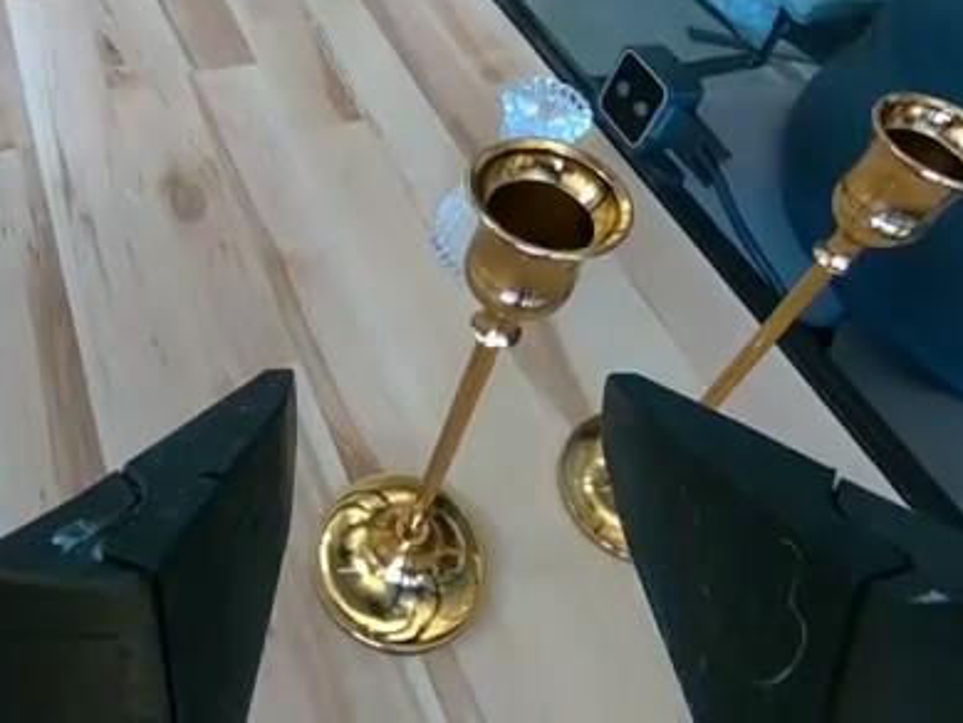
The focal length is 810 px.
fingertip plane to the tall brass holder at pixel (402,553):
15 centimetres
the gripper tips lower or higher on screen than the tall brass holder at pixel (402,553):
higher
